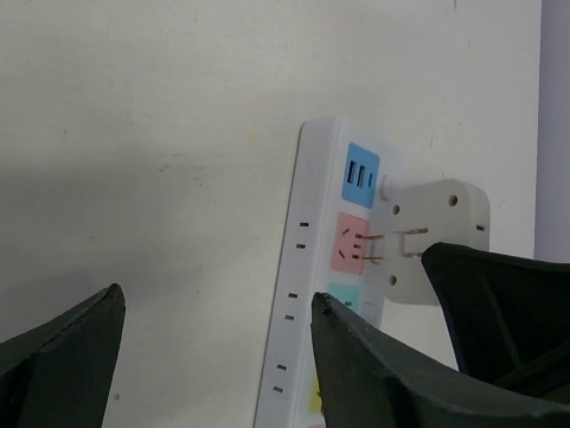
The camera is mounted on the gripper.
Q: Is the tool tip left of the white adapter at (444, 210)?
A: yes
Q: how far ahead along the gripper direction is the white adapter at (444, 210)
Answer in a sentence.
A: Projected onto the approach axis, the distance from the fingertips to the white adapter at (444, 210) comes to 3.2 inches.
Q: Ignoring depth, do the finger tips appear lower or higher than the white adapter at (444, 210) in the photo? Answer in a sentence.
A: In the photo, the finger tips appear lower than the white adapter at (444, 210).
